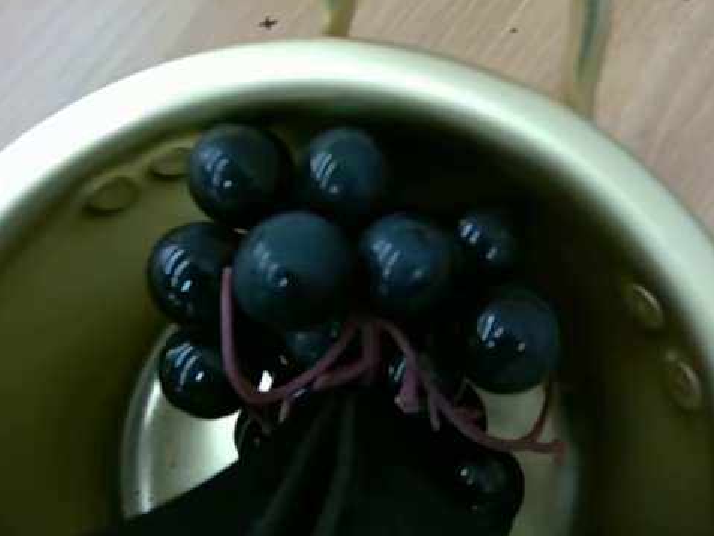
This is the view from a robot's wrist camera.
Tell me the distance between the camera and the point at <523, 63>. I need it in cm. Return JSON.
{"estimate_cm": 17.7}
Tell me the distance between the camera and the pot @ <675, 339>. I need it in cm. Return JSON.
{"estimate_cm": 9.6}
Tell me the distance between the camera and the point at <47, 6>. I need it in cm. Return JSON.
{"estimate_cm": 20.4}
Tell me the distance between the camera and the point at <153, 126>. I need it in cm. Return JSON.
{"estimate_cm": 11.2}
